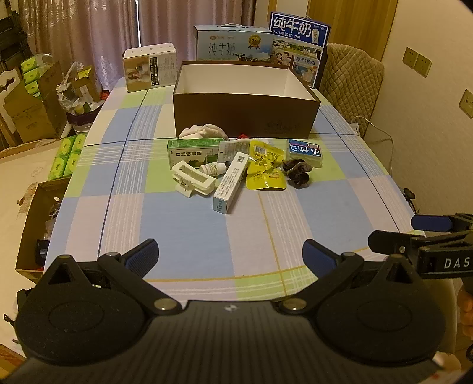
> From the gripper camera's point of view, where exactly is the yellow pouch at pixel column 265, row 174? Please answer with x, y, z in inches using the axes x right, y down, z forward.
(2.7, -1.1, 17.1)
